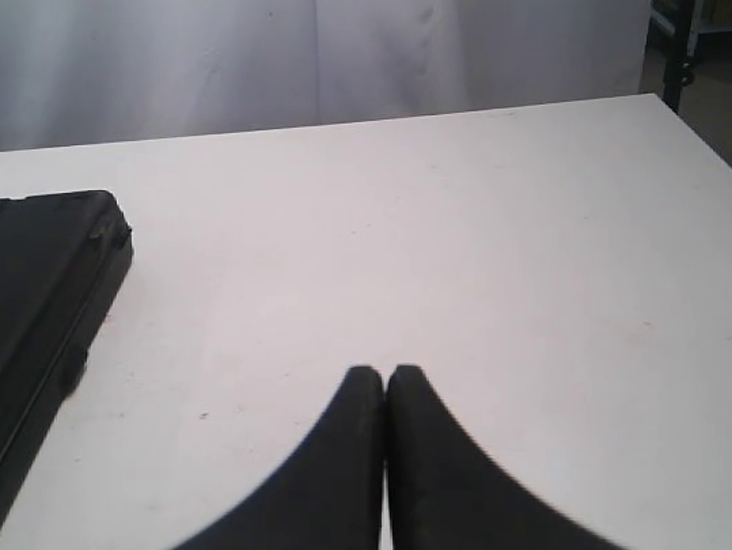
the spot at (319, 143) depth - 63 centimeters
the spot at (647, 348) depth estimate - 38 centimeters
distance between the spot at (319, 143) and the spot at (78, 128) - 29 centimeters
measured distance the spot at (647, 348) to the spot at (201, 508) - 26 centimeters
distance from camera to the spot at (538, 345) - 39 centimeters
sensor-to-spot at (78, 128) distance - 73 centimeters
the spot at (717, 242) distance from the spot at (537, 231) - 12 centimeters
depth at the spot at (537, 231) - 49 centimeters
